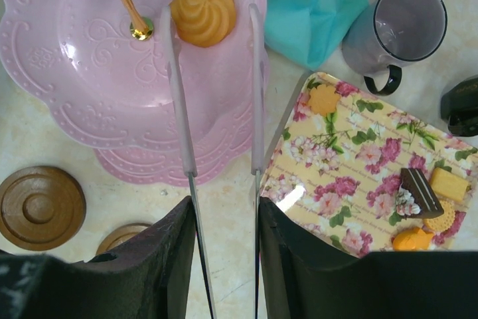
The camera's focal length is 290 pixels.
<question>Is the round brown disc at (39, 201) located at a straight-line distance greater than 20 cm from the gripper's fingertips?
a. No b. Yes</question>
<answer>b</answer>
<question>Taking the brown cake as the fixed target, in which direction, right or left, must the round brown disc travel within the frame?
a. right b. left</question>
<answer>a</answer>
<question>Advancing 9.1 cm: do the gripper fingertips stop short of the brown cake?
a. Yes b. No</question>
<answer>a</answer>
